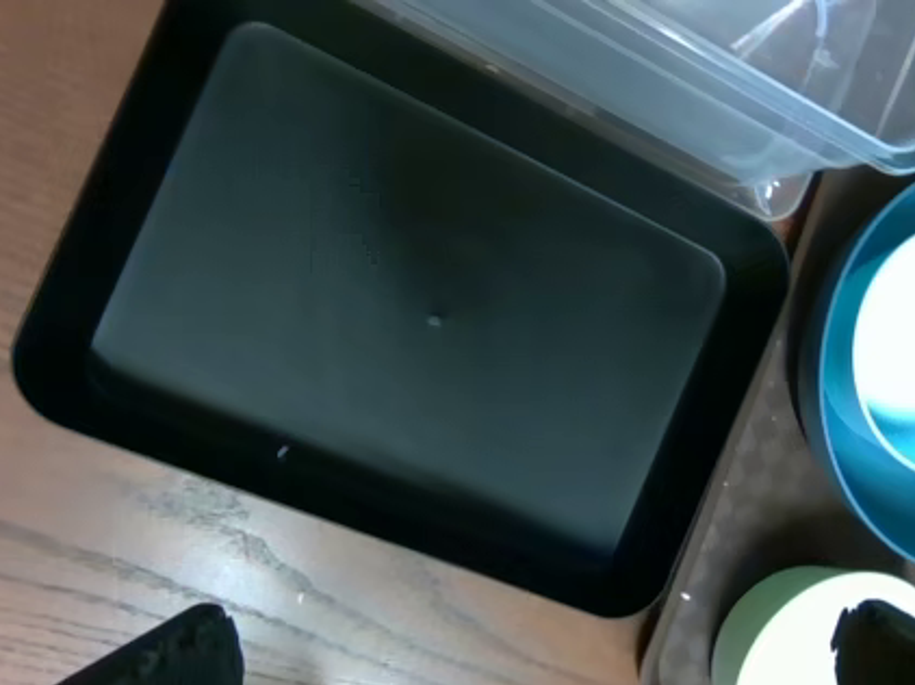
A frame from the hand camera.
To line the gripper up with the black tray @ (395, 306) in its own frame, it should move 62 mm left and 32 mm down.
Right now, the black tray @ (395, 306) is 237 mm from the gripper tips.
